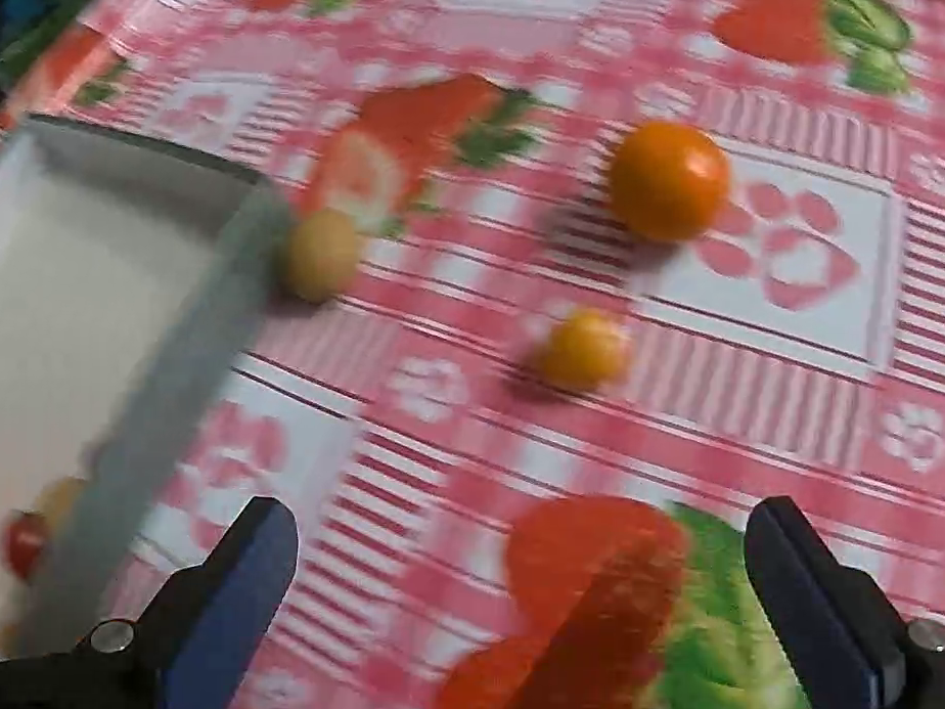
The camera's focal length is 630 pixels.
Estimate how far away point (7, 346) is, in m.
0.21
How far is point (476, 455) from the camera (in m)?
0.16
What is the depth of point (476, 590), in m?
0.14
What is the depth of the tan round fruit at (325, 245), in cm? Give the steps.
True span ≈ 2.8 cm
Opposite edges: (308, 300), (337, 211)
Span in pixels = √((337 − 308)² + (300 − 211)²) = 94 px
Depth = focal length × true span ÷ span in pixels = 630 × 2.8 ÷ 94 = 18.8 cm
